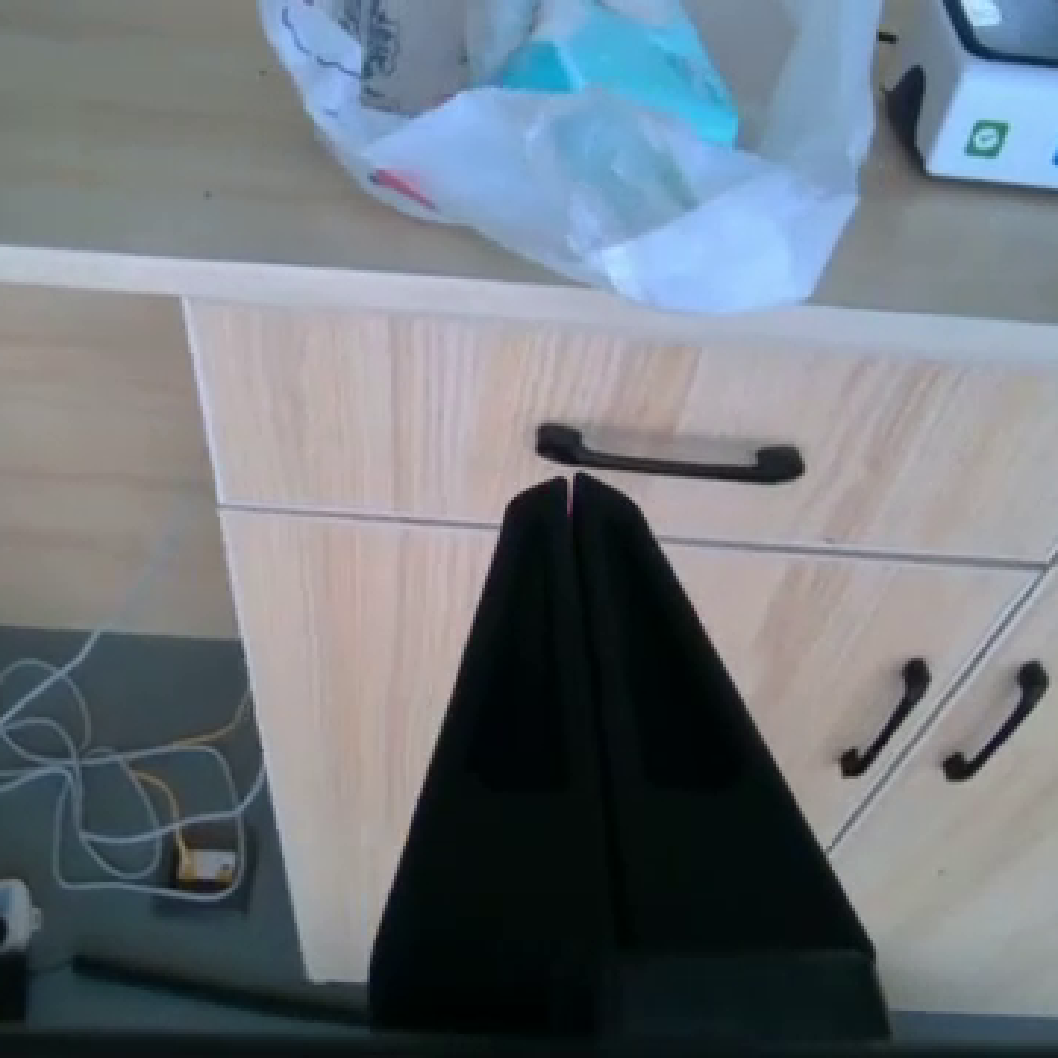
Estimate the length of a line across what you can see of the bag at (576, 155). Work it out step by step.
Real span ≈ 20.2 cm
Edge pixels: (336, 155), (865, 155)
Apparent span = 865 − 336 = 529 px
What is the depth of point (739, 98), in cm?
47.3
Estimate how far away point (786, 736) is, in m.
0.64
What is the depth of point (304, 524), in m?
0.52
